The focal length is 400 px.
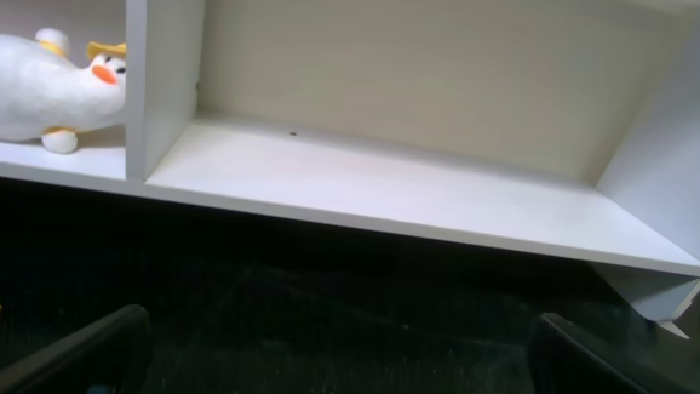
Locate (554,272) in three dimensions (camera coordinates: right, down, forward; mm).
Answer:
(266, 98, 522)

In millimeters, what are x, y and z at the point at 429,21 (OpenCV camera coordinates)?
(91, -203, 458)

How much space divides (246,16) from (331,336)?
345 mm

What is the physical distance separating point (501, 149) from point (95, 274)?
19.46 inches

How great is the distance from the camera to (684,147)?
48.0 cm

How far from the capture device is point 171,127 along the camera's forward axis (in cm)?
35.1

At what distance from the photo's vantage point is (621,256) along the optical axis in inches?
15.66

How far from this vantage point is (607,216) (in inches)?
19.17

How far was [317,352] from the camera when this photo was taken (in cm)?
30.7

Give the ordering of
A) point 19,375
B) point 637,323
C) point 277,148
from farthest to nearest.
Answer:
point 637,323
point 277,148
point 19,375

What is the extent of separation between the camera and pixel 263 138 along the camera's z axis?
42.7 centimetres

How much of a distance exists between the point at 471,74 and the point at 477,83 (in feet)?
0.046

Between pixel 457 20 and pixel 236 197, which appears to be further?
pixel 457 20

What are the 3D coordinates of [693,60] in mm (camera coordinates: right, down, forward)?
(414, -165, 484)

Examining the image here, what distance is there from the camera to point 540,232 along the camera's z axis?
0.386 metres

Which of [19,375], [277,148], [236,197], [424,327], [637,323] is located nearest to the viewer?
[19,375]

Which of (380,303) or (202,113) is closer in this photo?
(380,303)

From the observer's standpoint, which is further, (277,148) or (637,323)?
(637,323)

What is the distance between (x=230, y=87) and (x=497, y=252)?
0.399 metres

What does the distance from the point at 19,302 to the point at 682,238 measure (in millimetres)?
656

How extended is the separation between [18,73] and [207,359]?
247 mm

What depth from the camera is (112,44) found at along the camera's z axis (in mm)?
420

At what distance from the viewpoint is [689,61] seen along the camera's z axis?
0.489 meters
